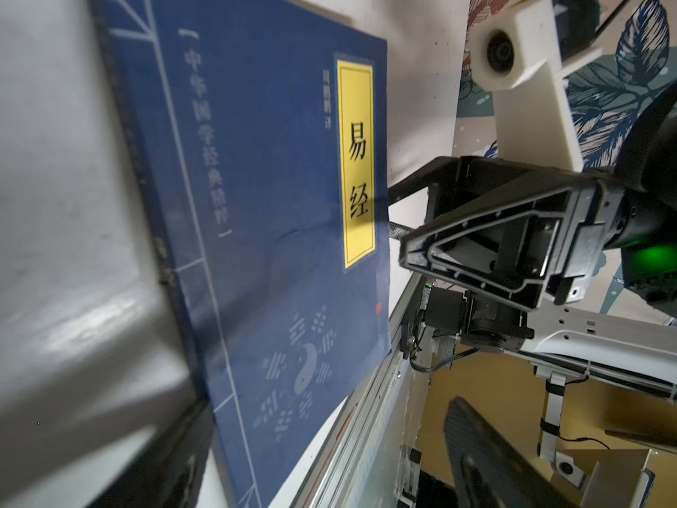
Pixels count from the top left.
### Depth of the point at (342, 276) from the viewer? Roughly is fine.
Approx. 15 centimetres

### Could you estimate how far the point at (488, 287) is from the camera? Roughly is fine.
Approx. 15 centimetres

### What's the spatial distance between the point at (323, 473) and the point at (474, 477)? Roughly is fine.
Approx. 18 centimetres

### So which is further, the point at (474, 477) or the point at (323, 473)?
The point at (323, 473)

